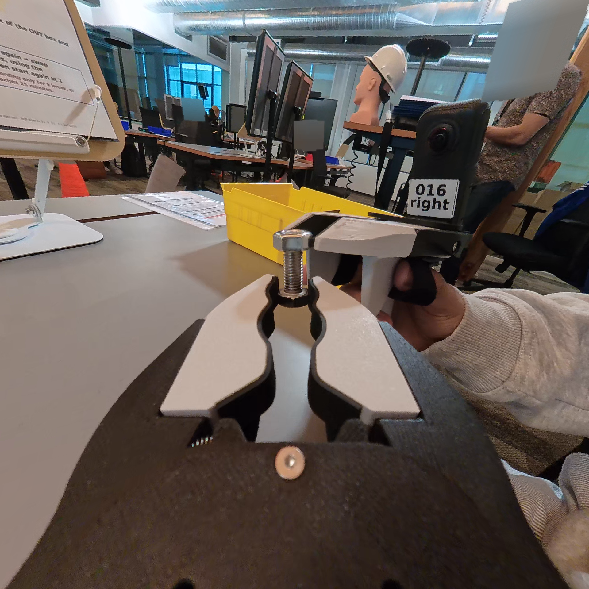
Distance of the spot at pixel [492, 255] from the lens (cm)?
It's 337.2 cm away.
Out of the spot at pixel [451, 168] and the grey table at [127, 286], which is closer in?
The spot at pixel [451, 168] is the nearer one.
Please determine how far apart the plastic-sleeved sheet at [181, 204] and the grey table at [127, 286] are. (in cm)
roughly 42.5 cm
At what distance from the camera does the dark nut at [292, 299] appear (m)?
0.123 m from the camera.
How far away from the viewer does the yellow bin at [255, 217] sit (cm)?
That's 41.8 cm.
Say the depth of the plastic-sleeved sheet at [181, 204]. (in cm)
Roughly 65.3 cm.
